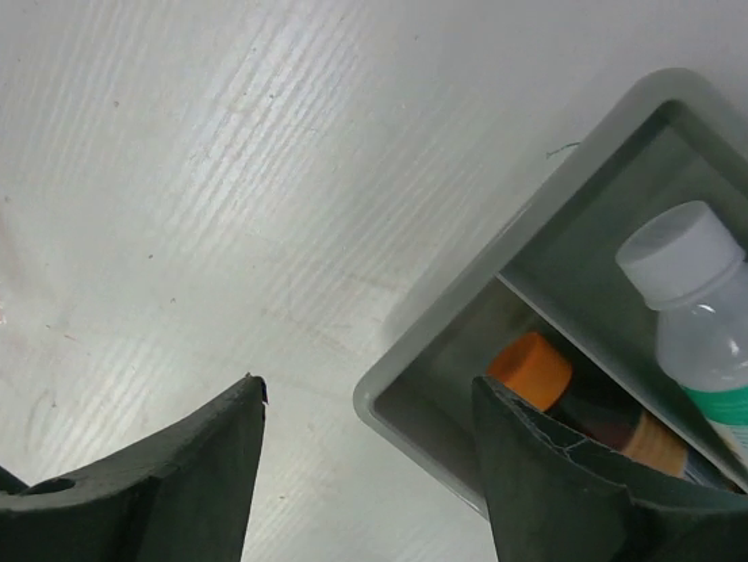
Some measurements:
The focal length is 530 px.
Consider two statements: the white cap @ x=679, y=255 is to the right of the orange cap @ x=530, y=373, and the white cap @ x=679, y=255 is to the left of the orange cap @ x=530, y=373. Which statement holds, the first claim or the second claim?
the first claim
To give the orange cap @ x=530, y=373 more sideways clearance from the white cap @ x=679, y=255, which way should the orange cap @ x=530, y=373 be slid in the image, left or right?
left
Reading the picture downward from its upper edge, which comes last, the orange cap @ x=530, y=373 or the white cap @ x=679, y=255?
the orange cap
